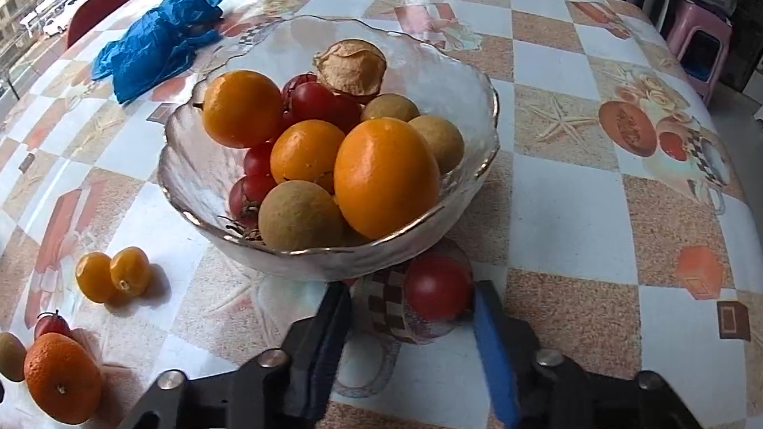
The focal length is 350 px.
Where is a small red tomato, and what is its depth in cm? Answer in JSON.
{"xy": [295, 81], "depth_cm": 14.5}
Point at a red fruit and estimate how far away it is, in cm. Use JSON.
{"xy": [438, 283], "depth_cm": 11.3}
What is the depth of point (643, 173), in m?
0.16
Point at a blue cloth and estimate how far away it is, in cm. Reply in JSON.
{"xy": [158, 47], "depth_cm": 20.5}
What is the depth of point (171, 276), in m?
0.13
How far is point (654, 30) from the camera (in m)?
0.29
